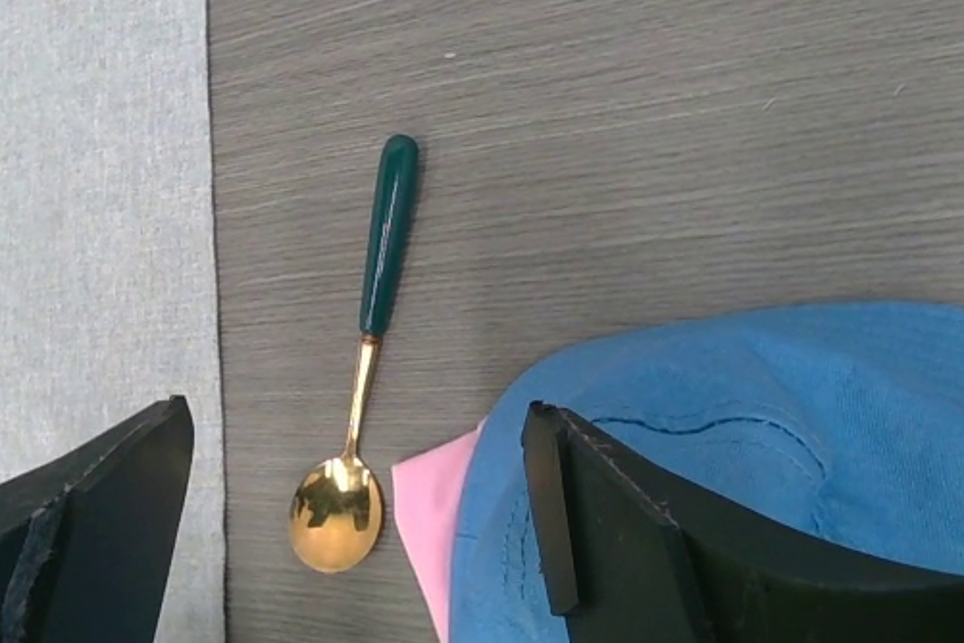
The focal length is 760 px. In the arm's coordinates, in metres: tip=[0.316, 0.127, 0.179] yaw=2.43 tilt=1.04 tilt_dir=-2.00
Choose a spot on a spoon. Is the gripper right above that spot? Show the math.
Spoon: at (337, 503)
Going straight down, the gripper lands at: (527, 417)
Offset right in the picture: about -0.079 m
Offset up in the picture: about -0.035 m
Picture right, in the arm's axes = (cos(yaw), sin(yaw)) = (cos(2.43), sin(2.43)) = (-0.757, 0.653)
Picture up, in the arm's axes = (-sin(yaw), cos(yaw)) = (-0.653, -0.757)
Move = offset right * picture right + offset up * picture up = -0.079 * (-0.757, 0.653) + (-0.035) * (-0.653, -0.757) = (0.083, -0.025) m
Goal = tip + move = (0.316, 0.127) + (0.083, -0.025) = (0.399, 0.102) m
Length of the move = sqrt(0.083^2 + (-0.025)^2) = 0.087 m
Lined up (within 0.02 m)? 0.087 >= 0.02, so no
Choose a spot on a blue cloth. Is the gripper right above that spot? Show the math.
Blue cloth: at (828, 416)
Going straight down, the gripper lands at: (527, 417)
Offset right in the picture: about 0.089 m
Offset up in the picture: about 0.001 m
Picture right, in the arm's axes = (cos(yaw), sin(yaw)) = (cos(2.43), sin(2.43)) = (-0.757, 0.653)
Picture up, in the arm's axes = (-sin(yaw), cos(yaw)) = (-0.653, -0.757)
Move = offset right * picture right + offset up * picture up = 0.089 * (-0.757, 0.653) + 0.001 * (-0.653, -0.757) = (-0.068, 0.057) m
Goal = tip + move = (0.316, 0.127) + (-0.068, 0.057) = (0.248, 0.184) m
Length of the move = sqrt((-0.068)^2 + 0.057^2) = 0.089 m
Lined up (within 0.02 m)? 0.089 >= 0.02, so no
